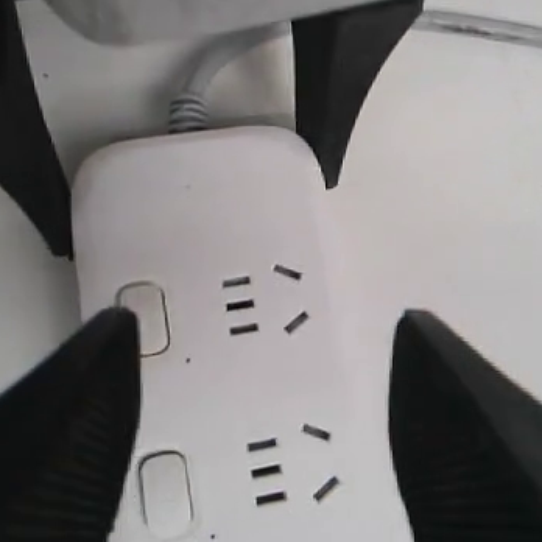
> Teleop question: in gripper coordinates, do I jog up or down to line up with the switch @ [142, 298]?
down
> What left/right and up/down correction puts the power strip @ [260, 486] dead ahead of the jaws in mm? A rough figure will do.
0 mm to the left, then 59 mm down
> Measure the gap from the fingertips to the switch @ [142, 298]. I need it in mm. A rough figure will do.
84 mm
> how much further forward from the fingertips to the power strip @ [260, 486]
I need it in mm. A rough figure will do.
49 mm
